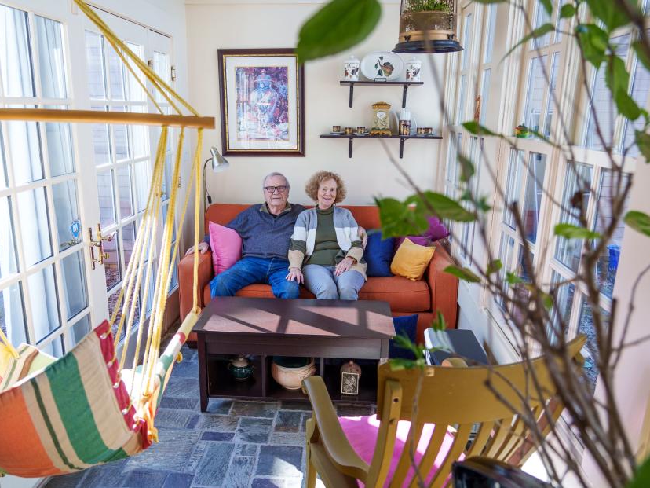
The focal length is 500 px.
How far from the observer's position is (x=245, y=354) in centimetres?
255

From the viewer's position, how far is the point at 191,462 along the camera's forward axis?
225cm

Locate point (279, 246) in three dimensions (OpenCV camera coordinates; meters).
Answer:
(-0.33, 0.02, 3.60)

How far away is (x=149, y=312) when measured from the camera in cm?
333

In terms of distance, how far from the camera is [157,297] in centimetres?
144

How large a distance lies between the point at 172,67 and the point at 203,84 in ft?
1.32

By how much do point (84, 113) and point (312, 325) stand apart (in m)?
1.68

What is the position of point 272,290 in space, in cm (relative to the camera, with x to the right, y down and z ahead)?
(-35, 30, 329)

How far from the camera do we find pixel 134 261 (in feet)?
5.06

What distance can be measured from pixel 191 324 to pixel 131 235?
1.67m

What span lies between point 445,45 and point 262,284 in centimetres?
185

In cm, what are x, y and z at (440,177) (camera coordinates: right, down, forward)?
(92, -53, 403)

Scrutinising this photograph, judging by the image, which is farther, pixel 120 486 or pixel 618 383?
pixel 120 486

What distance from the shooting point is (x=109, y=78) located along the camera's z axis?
8.89 feet

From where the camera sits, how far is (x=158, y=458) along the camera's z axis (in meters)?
2.27

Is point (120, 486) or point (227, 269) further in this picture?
point (227, 269)

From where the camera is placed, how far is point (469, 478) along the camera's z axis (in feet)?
1.75

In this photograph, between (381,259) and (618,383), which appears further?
(381,259)

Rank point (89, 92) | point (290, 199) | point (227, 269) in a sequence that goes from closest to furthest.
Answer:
point (89, 92)
point (227, 269)
point (290, 199)

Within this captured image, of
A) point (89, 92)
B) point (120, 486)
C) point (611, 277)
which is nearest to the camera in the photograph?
point (611, 277)

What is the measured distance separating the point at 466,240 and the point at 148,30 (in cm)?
246

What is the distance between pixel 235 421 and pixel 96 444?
1404 mm

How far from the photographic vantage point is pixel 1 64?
1.85m
